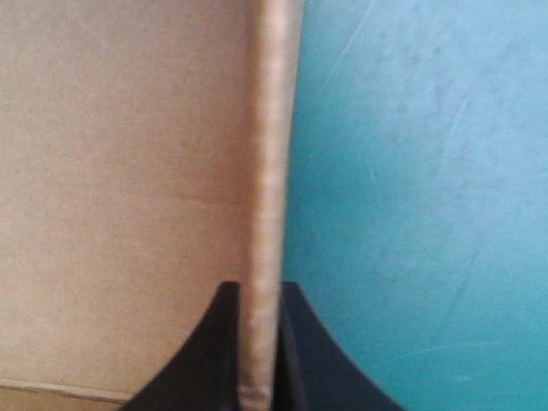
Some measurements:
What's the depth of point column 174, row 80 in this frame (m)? around 0.166 metres
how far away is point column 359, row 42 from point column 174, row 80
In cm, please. around 6.1 centimetres
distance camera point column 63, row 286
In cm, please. around 19.3 centimetres
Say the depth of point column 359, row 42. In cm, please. around 16.3 centimetres
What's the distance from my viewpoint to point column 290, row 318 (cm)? around 10.1 centimetres
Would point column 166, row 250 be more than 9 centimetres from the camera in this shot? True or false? true
